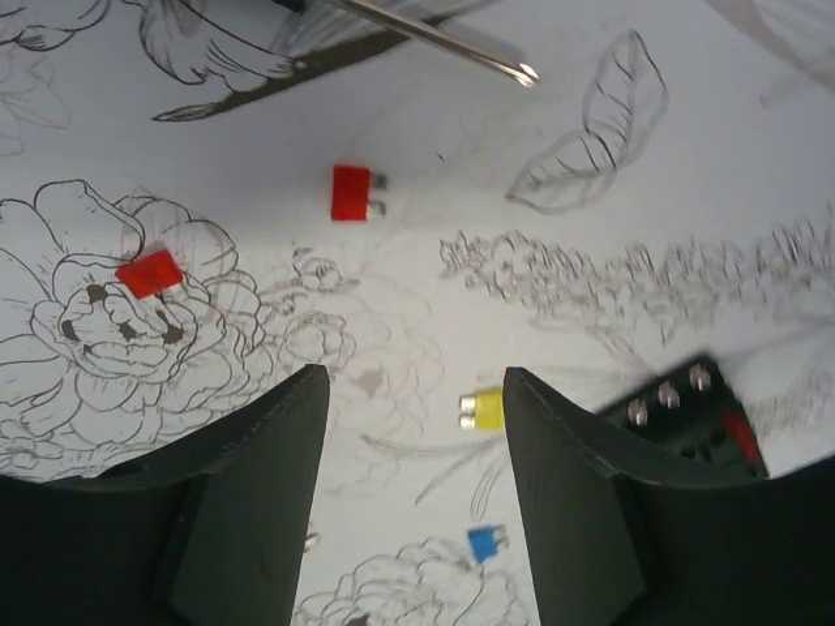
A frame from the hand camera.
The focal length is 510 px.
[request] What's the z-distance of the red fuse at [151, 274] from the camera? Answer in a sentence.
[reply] The distance between the camera and the red fuse at [151, 274] comes out to 177 millimetres.
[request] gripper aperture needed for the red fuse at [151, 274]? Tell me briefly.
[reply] The red fuse at [151, 274] is roughly 13 millimetres across.
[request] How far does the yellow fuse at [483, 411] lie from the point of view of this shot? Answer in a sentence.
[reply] From the viewpoint of this photo, the yellow fuse at [483, 411] is 222 millimetres away.
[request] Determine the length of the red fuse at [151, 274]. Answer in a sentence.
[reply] Along its longest axis, the red fuse at [151, 274] measures 18 millimetres.
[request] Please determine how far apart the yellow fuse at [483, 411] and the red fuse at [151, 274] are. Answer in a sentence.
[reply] The distance separating the yellow fuse at [483, 411] and the red fuse at [151, 274] is roughly 141 millimetres.
